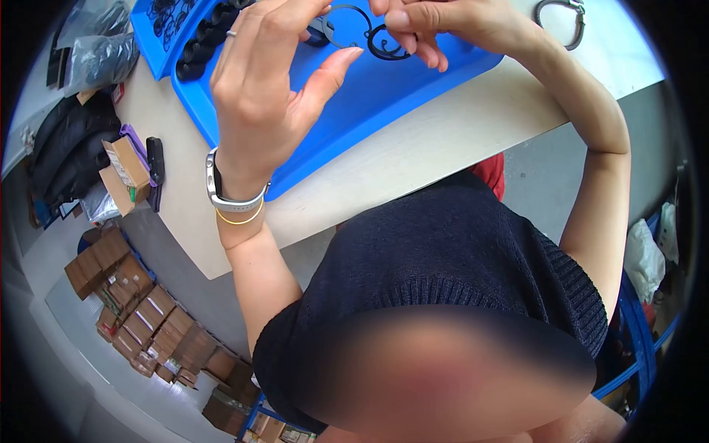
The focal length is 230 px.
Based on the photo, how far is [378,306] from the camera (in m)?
0.18

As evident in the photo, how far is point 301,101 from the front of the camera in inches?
4.93

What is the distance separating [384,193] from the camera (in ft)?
0.95

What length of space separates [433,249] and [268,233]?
0.785ft

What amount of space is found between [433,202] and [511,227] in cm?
9.3

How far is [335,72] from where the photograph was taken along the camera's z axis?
120 mm

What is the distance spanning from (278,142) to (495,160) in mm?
400

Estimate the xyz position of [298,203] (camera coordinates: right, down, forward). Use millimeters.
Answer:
(-71, -19, 332)

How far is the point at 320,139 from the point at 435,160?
0.13 meters

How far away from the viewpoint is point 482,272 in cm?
16.4

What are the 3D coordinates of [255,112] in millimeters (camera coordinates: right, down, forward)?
(-43, -49, 92)

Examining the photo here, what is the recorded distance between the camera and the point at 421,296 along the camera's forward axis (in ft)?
0.55

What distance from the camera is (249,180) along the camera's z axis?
6.25 inches

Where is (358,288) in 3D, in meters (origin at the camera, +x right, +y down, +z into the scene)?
(0.012, 0.069, 0.210)

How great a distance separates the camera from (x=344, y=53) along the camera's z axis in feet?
0.38

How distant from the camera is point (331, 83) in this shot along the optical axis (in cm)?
12.4
